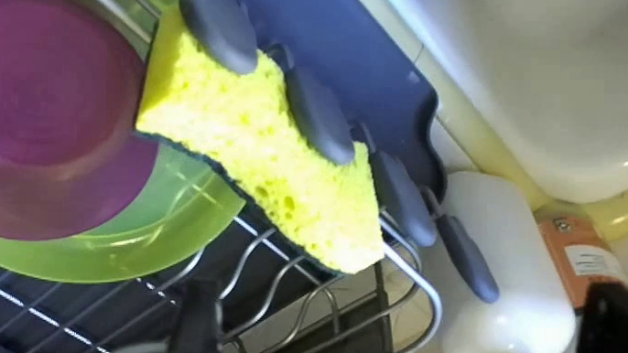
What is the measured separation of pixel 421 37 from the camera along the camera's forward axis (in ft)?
1.397

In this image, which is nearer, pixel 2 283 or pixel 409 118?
pixel 409 118

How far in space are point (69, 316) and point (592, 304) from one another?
0.409 metres

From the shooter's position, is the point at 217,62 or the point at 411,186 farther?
the point at 411,186

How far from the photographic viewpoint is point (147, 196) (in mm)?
374

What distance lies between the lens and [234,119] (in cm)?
24.4

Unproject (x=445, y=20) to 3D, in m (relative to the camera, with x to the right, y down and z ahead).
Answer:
(0.079, -0.095, 0.427)

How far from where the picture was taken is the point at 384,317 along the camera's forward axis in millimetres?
422

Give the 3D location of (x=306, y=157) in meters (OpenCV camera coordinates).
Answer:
(-0.003, -0.007, 0.272)

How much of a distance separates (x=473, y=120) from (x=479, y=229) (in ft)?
0.269

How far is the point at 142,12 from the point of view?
0.286 m

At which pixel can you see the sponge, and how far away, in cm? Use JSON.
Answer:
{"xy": [268, 151], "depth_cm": 25.1}

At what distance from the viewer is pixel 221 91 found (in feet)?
0.806

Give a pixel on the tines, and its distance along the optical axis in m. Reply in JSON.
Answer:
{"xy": [320, 119], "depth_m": 0.279}

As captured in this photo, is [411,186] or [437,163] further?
[437,163]

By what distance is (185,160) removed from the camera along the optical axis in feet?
1.236

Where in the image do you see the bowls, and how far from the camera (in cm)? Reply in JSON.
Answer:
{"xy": [6, 109], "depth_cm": 32.6}

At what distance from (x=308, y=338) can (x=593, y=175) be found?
0.223 m

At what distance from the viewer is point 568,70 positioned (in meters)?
0.468

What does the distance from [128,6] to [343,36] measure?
131mm
